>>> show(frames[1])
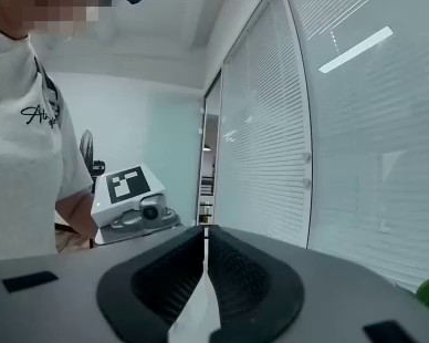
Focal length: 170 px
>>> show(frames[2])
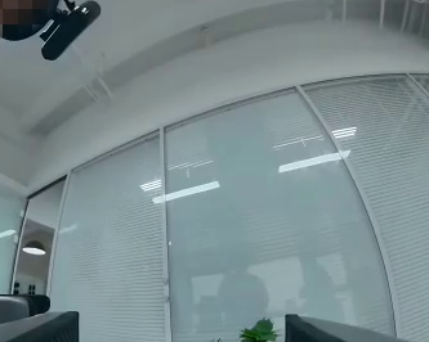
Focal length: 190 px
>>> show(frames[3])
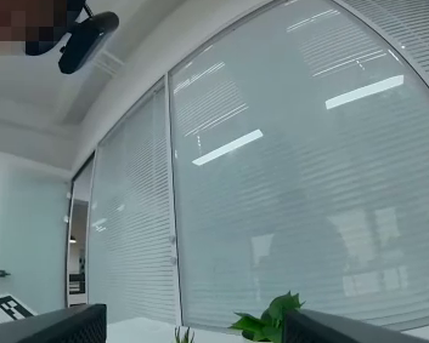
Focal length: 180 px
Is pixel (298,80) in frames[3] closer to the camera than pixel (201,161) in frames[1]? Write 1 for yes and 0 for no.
1
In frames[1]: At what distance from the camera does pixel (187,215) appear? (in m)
2.37 m
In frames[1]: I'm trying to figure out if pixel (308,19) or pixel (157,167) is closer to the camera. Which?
Pixel (308,19)
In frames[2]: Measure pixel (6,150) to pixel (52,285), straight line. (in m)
1.87 m
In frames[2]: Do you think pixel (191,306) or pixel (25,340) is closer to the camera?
Pixel (25,340)
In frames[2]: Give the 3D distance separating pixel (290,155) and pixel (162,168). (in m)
0.79 m
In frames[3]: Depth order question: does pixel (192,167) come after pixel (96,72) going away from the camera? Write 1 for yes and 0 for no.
0
